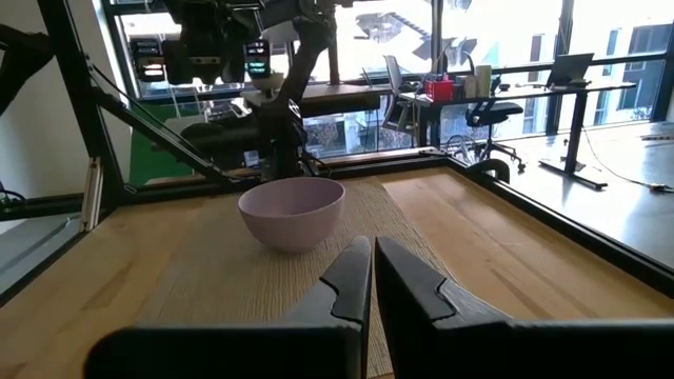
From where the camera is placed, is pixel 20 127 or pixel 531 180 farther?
pixel 531 180

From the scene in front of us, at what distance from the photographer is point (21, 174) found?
2.591 meters

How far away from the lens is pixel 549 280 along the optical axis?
0.378 metres

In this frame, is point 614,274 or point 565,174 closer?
point 614,274

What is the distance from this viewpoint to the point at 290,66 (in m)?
0.714

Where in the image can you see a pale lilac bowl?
(293, 208)

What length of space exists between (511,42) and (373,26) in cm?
139.2

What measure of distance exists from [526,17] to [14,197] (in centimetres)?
393.0

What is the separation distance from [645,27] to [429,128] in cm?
275.0

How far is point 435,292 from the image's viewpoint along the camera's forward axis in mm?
69

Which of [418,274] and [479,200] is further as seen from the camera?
[479,200]

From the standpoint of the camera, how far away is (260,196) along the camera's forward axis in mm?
514

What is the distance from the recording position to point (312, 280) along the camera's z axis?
1.349ft

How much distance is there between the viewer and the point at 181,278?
433 millimetres

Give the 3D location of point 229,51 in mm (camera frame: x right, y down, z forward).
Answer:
(-162, -200, 489)

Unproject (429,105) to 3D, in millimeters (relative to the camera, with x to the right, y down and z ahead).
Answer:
(623, -604, 2437)

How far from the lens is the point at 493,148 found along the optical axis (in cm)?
343.3

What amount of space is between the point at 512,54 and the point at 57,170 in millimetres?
4208
